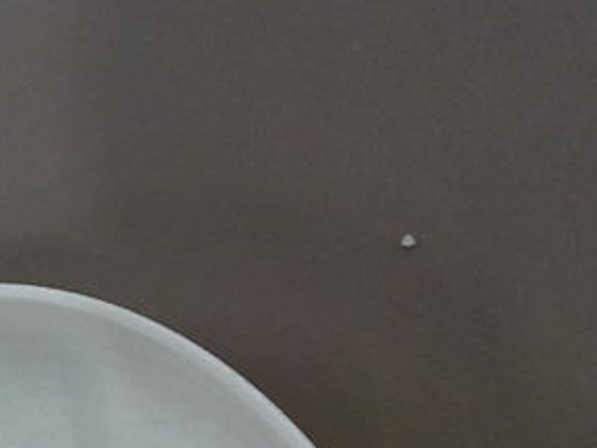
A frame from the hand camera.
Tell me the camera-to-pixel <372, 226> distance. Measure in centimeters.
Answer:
Approximately 19.6 centimetres
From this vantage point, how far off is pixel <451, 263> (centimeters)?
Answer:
Approximately 18.9 centimetres
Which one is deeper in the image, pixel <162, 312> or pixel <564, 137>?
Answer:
Pixel <162, 312>
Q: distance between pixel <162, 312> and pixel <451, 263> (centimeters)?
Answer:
Approximately 6.6 centimetres
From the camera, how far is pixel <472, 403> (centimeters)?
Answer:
Approximately 18.6 centimetres
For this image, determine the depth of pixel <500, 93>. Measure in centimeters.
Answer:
Approximately 18.8 centimetres
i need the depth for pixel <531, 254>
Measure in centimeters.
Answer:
Approximately 18.4 centimetres
